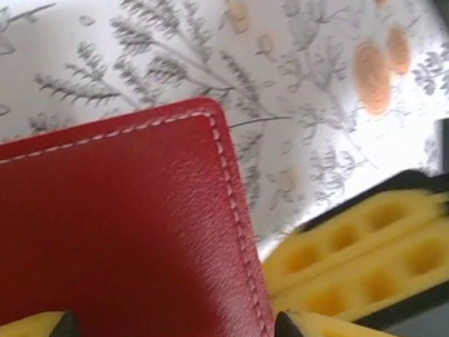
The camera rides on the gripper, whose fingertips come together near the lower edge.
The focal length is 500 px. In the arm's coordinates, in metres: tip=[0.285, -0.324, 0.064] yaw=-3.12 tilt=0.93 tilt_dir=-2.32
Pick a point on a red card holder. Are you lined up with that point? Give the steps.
Red card holder: pixel (111, 221)
Where the gripper would land if it went straight down: (148, 328)
Offset right in the image ~ -0.008 m
Offset up in the image ~ 0.021 m
Image right, in the arm's axes = (cos(yaw), sin(yaw)) = (cos(-3.12), sin(-3.12)) = (-1.000, -0.022)
Image up, in the arm's axes = (-sin(yaw), cos(yaw)) = (0.022, -1.000)
Move = offset right * image right + offset up * image up = -0.008 * (-1.000, -0.022) + 0.021 * (0.022, -1.000) = (0.008, -0.021) m
New position = tip + move = (0.285, -0.324) + (0.008, -0.021) = (0.293, -0.345) m
Length of the move = sqrt(0.008**2 + (-0.021)**2) = 0.022 m
Lined up (within 0.02 m)? 0.022 >= 0.02, so no
